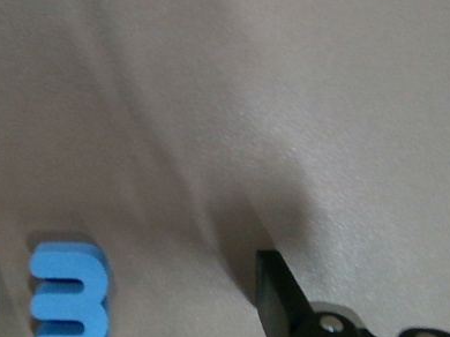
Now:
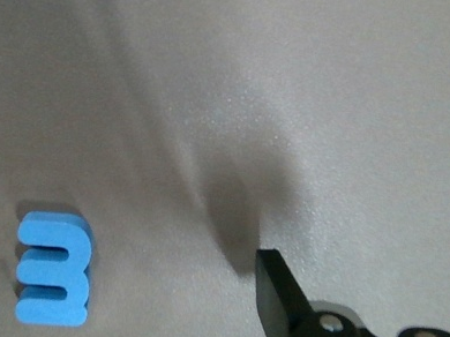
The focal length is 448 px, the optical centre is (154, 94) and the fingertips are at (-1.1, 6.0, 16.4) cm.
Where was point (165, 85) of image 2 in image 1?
[173, 102]
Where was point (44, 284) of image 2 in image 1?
[60, 319]
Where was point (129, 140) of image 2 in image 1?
[140, 161]
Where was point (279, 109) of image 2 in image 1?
[295, 119]
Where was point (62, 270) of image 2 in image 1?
[78, 303]
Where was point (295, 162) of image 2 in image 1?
[317, 173]
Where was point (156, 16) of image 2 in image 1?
[159, 31]
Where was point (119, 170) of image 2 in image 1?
[131, 194]
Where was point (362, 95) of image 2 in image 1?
[383, 98]
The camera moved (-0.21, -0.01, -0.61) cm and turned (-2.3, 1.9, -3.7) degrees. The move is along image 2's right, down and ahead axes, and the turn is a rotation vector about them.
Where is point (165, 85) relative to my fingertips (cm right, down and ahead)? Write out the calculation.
In image 1: (173, 102)
Lens distortion: small
Without the rotation = (173, 102) rotated by (2.3, -1.9, 3.7) degrees = (158, 85)
Disparity in x = 158 − 165 = -7 px, too small to triangulate
Estimated depth ≈ 14.7 cm
Right of the camera = (x − centre x) × depth / focal length = (165 − 154) × 14.7 / 448 = 0.4 cm
Down from the camera = (y − centre y) × depth / focal length = (85 − 94) × 14.7 / 448 = -0.3 cm
From the fingertips = (right, down, depth) − fingertips = (0.4, -0.3, 14.7) − (-1.1, 6.0, 16.4) = (1.5, -6.3, -1.7) cm
Between the fingers? no
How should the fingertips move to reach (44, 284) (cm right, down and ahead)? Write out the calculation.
In image 1: (60, 319)
Lens distortion: small
Without the rotation = (60, 319) rotated by (2.3, -1.9, 3.7) degrees = (33, 292)
Disparity in x = 33 − 44 = -11 px
Pixels from centre = 33 − 154 = -121 px
Depth = (focal length × move right − pixels from centre × move ahead) / disparity = (448 × (-0.21) − (-121) × (-0.61)) / (-11) = (-94.08 − 73.81) / (-11) = -167.89 / (-11) = 15.3 cm
Right of the camera = (x − centre x) × depth / focal length = (44 − 154) × 15.3 / 448 = -3.8 cm
Down from the camera = (y − centre y) × depth / focal length = (284 − 94) × 15.3 / 448 = 6.5 cm
From the fingertips = (right, down, depth) − fingertips = (-3.8, 6.5, 15.3) − (-1.1, 6.0, 16.4) = (-2.7, 0.5, -1.1) cm
Between the fingers? maybe
